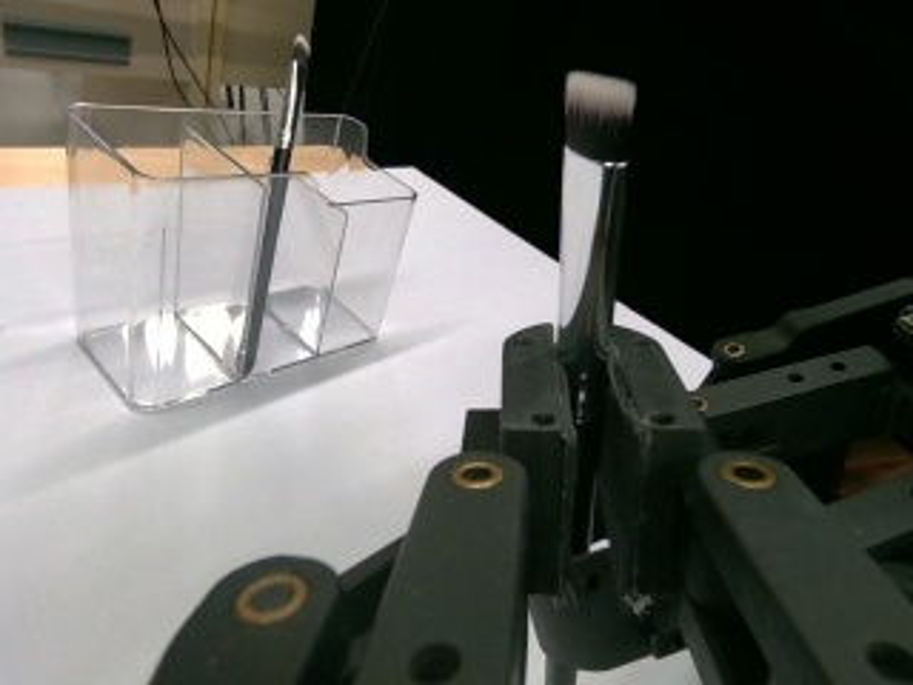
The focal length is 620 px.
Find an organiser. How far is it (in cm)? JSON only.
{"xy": [172, 178], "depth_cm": 19.5}
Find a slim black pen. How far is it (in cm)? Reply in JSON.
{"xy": [292, 101], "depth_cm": 27.6}
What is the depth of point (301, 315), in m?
0.28
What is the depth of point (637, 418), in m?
0.08
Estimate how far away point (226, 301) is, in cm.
24.3
